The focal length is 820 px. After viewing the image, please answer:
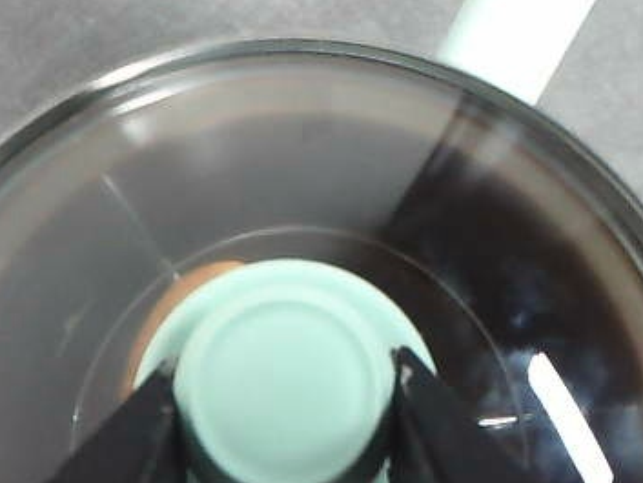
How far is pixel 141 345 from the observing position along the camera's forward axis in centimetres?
15.6

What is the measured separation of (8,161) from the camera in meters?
0.167

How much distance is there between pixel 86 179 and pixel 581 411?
112mm

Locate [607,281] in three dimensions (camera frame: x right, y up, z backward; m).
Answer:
(0.056, -0.008, -0.168)

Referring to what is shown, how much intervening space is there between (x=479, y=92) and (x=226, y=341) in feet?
0.285

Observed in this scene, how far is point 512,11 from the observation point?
206mm

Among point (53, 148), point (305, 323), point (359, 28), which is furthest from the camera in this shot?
point (359, 28)

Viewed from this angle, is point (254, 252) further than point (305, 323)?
Yes

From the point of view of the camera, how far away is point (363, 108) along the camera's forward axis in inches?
7.01

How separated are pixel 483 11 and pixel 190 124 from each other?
3.28 inches

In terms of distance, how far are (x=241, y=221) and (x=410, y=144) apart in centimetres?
4.2

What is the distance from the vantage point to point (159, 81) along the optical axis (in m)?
0.173

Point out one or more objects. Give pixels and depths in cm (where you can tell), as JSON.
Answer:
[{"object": "lid", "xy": [292, 347], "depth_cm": 11.3}, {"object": "potato", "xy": [179, 296]}]

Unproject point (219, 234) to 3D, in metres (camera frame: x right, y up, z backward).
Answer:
(-0.023, 0.002, -0.186)

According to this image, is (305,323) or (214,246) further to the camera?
(214,246)

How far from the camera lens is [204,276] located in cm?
18.4

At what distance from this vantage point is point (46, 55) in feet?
1.098

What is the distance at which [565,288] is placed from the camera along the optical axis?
0.563 feet
